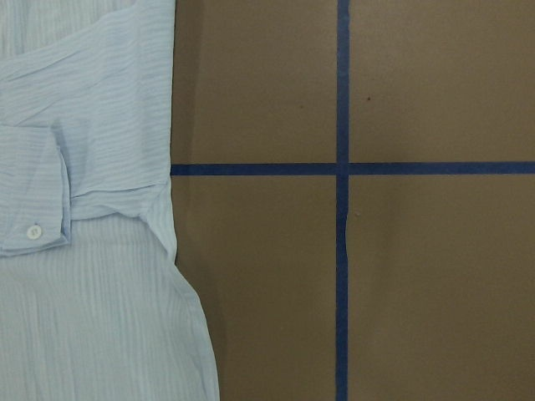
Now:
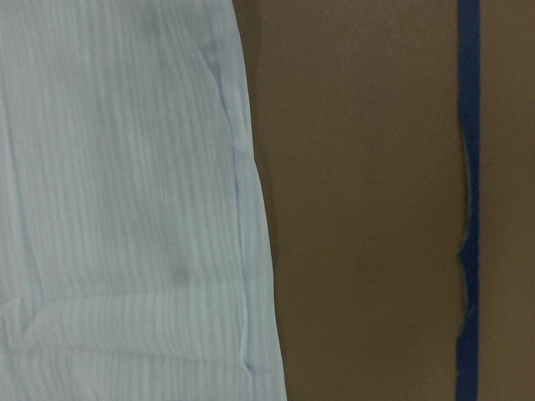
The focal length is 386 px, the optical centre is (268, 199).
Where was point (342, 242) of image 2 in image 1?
out of view
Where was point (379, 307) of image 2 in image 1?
out of view
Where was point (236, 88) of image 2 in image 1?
[209, 380]
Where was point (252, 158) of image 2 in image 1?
out of view
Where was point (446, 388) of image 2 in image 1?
out of view
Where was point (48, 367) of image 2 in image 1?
out of view
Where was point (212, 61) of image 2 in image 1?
[196, 362]
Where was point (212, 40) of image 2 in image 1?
[196, 350]
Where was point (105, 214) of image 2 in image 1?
out of view
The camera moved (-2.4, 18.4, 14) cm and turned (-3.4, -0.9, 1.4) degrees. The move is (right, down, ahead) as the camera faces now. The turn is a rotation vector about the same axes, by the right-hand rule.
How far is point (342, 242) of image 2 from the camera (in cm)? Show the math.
In image 1: out of view, so can't triangulate
Estimated depth: about 18.4 cm
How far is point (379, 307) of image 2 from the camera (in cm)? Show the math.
In image 1: out of view, so can't triangulate
Estimated depth: about 18.3 cm
